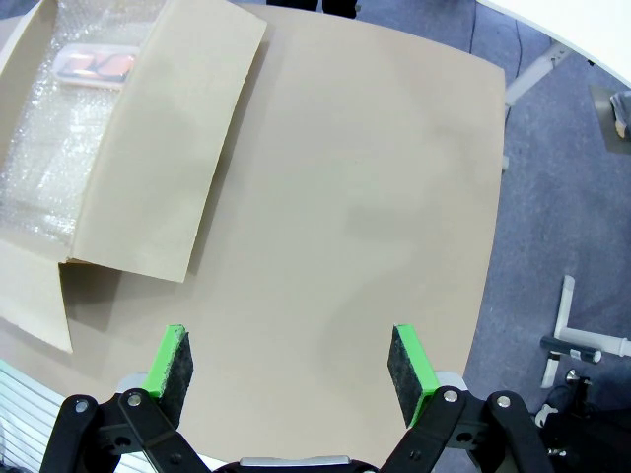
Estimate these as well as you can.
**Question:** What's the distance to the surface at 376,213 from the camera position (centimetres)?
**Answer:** 40.3

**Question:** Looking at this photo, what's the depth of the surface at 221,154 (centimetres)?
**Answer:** 40.4

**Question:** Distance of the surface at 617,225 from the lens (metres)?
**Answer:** 1.328

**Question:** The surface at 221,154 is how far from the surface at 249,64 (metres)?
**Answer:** 0.116

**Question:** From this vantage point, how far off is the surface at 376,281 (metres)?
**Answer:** 0.397

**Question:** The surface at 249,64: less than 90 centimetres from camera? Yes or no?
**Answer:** Yes

